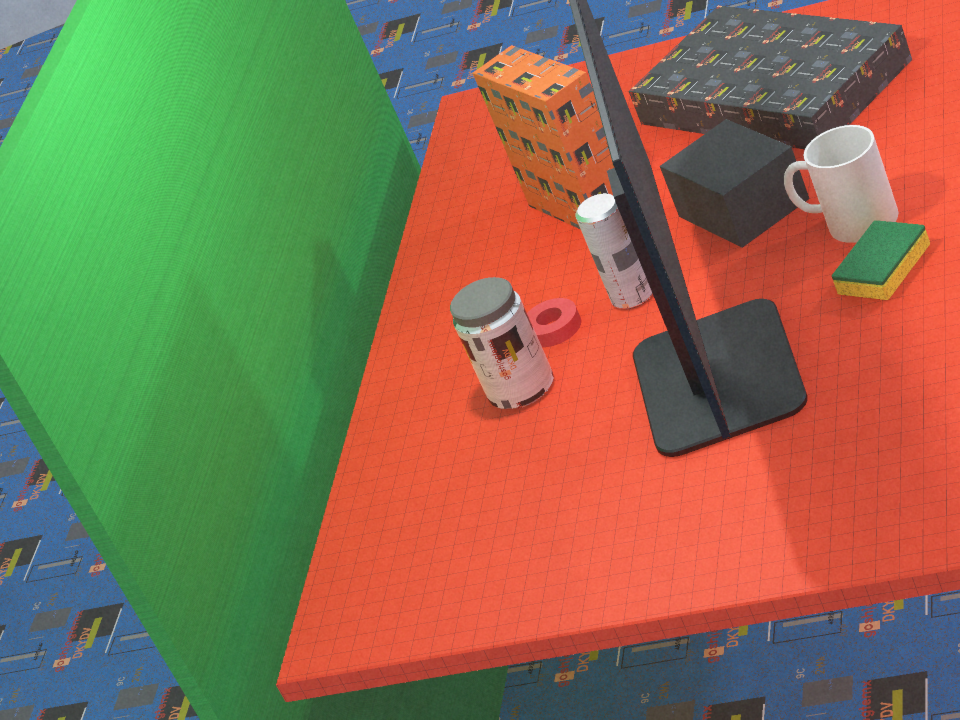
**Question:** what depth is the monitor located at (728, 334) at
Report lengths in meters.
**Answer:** about 2.77 m

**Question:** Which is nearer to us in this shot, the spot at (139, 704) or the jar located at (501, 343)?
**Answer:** the jar located at (501, 343)

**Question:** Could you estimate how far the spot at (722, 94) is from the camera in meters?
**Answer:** about 3.09 m

